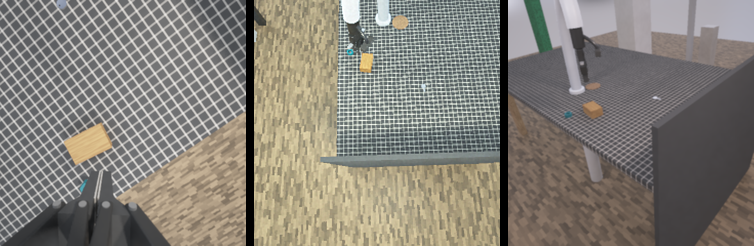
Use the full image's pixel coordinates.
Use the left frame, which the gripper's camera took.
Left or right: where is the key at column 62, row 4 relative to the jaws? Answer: Left.
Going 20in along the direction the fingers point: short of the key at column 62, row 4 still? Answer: No.
